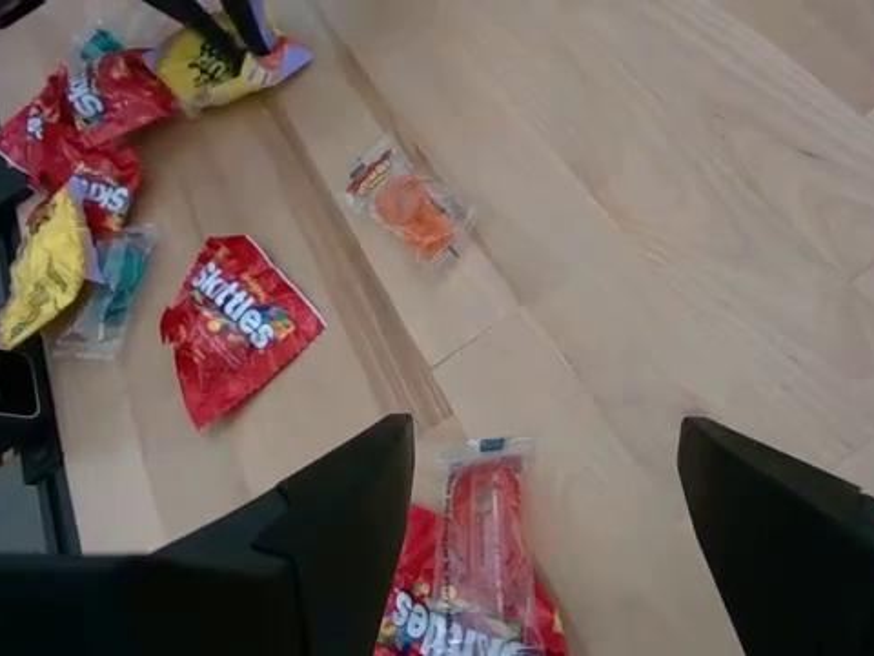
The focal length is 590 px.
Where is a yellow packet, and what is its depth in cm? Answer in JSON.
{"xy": [51, 266], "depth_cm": 30.4}
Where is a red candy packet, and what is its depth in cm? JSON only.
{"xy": [243, 321], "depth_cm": 26.5}
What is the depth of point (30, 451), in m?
0.292
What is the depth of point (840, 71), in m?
0.221
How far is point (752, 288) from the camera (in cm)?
20.6
